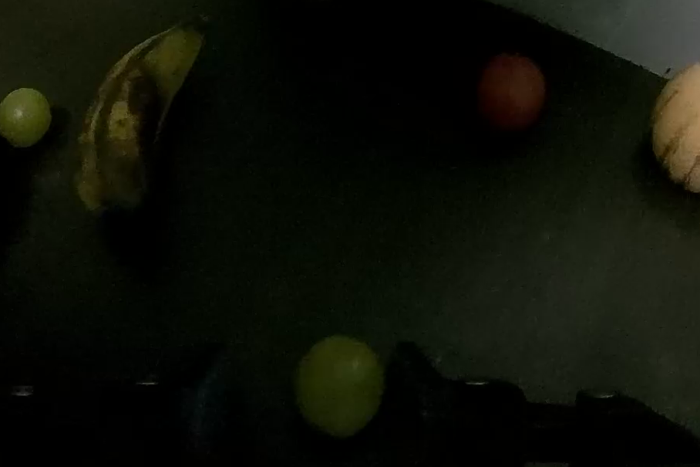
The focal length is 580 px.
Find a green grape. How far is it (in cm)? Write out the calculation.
Position in the image: (340, 386)
Endpoints: (322, 433), (354, 338)
Span in the image = sqrt((354 - 322)^2 + (433 - 338)^2) = 100 px
Physical span ≈ 2.8 cm
Distance = focal length * physical span / span in the image = 580 * 2.8 / 100 = 16.2 cm
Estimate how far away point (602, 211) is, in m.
0.20
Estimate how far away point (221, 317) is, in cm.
18.9
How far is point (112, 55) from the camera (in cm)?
28.0
